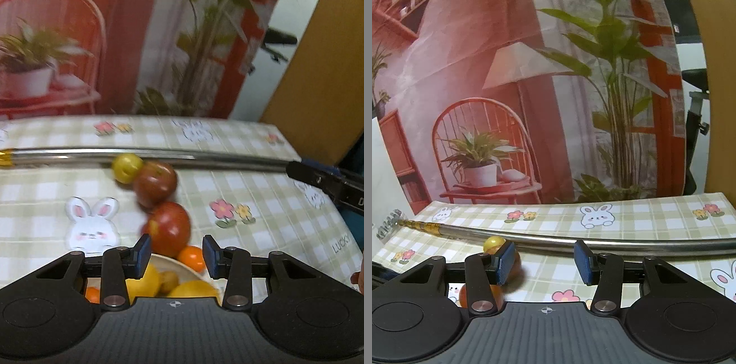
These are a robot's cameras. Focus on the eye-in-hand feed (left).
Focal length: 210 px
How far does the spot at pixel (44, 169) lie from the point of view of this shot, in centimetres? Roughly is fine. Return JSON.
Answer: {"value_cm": 29}
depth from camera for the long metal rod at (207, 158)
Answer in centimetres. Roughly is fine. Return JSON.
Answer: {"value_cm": 38}
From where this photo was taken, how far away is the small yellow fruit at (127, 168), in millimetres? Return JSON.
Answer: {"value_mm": 296}
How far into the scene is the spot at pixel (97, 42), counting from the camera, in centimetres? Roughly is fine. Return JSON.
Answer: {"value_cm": 44}
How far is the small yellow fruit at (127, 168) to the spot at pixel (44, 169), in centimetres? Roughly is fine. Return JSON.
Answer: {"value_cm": 15}
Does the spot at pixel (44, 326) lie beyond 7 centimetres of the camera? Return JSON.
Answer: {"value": false}
